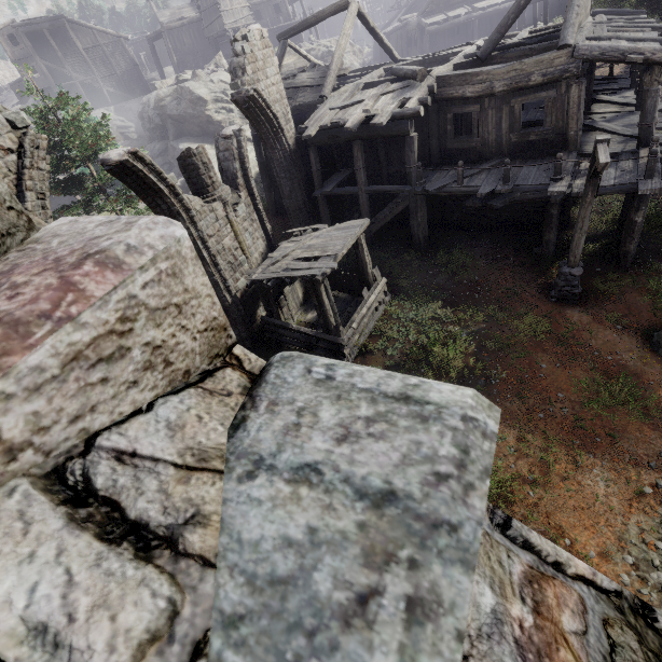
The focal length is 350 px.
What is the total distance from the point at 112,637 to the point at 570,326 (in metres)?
12.1

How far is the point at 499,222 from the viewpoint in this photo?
14.8 m

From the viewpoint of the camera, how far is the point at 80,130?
13.7 metres

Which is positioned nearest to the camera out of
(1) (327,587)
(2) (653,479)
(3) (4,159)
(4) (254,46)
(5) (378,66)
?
(1) (327,587)

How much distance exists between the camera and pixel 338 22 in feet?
223

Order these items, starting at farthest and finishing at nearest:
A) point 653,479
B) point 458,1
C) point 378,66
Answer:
1. point 458,1
2. point 378,66
3. point 653,479

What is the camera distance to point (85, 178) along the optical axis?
15.4 metres

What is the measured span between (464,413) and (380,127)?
1439cm

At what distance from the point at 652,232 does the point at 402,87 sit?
34.5 feet

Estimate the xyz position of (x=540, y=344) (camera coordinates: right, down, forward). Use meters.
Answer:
(6.23, 0.40, 10.19)

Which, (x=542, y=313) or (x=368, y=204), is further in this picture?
(x=368, y=204)

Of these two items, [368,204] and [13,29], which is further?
[13,29]

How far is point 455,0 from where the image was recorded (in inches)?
1272

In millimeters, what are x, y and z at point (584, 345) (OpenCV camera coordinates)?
(7206, 412, 9733)

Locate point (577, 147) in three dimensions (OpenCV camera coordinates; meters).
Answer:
(8.57, -6.39, 11.89)

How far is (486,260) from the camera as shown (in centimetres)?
1354

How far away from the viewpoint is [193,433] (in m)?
0.87

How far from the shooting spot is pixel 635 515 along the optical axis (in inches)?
265

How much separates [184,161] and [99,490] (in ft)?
38.2

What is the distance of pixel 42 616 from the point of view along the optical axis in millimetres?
551

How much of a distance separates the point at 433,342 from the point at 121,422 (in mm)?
10526

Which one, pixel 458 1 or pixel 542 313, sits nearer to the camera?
pixel 542 313

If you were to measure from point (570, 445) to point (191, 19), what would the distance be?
52958 mm
